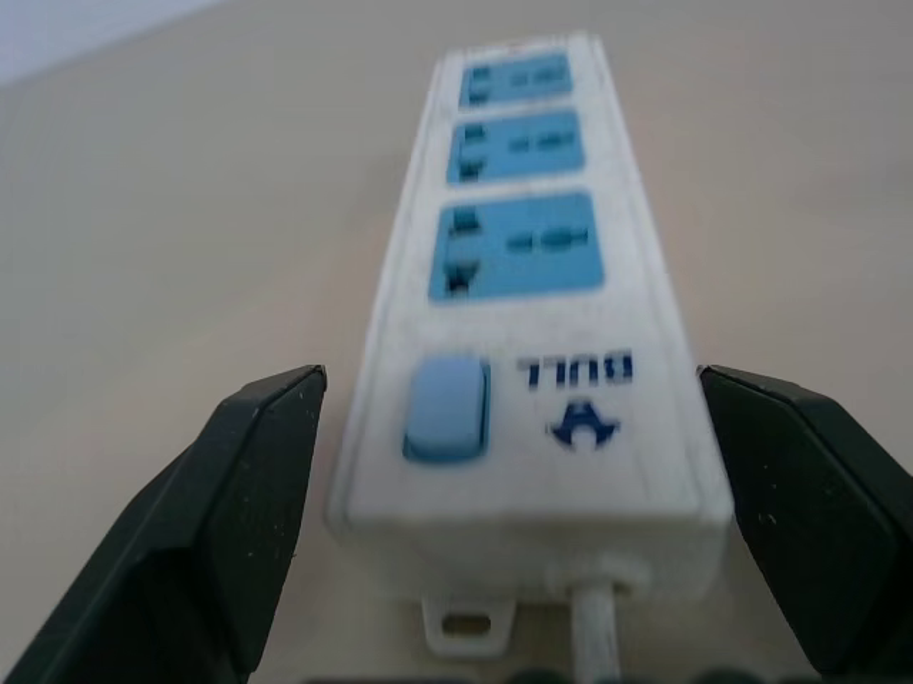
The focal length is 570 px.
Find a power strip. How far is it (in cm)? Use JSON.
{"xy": [531, 456], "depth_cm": 7.6}
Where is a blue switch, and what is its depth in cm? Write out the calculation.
Pixel: (448, 402)
Endpoints: (409, 408), (486, 411)
Size in the image = sqrt((486 - 409)**2 + (411 - 408)**2) = 77 px
Physical size ~ 1.1 cm
Distance = focal length * physical size / size in the image = 570 * 1.1 / 77 = 8.1 cm
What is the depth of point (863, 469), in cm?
6.5
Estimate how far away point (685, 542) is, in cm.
7.0
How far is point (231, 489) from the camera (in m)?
0.07
